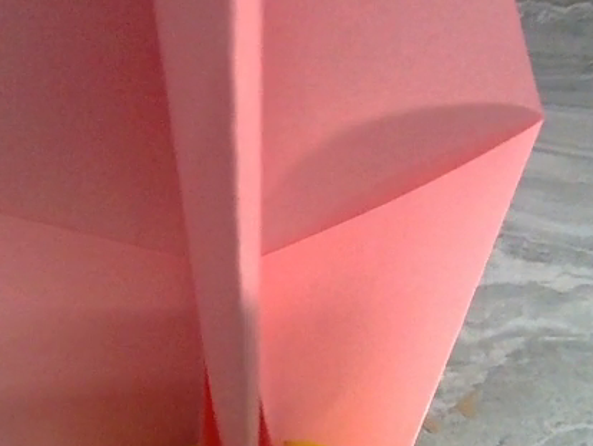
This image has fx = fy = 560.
In this image, the depth of the marble table at (579, 349) is roughly one hundred eight millimetres.
The camera is separated from the spot at pixel (208, 396) by eighty-four millimetres.
Relative to the camera, the pointed paper plane at (36, 132) sits at a depth of seventy-eight millimetres.
The photo places the spot at pixel (277, 407) at a depth of ninety-one millimetres.
Measured from the camera, the spot at pixel (456, 48) is ninety-two millimetres away.
